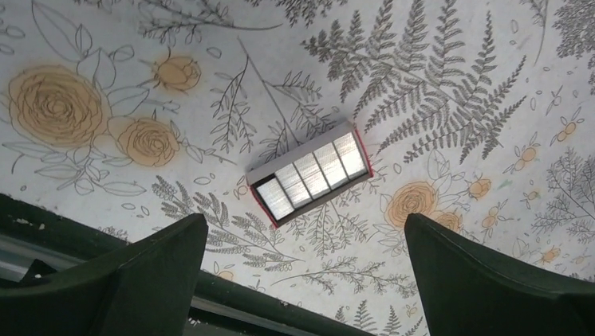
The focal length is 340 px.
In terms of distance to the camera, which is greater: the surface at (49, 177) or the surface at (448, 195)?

the surface at (448, 195)

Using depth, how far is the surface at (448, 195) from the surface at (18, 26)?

26.0 centimeters

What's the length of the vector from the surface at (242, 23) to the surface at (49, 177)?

12.4 centimeters

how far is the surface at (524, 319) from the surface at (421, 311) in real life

26.7 centimeters

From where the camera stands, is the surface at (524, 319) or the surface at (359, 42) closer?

the surface at (524, 319)

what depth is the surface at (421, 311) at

30.3 centimeters

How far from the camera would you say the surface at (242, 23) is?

16.5 centimeters

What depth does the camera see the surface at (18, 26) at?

14.7 centimeters

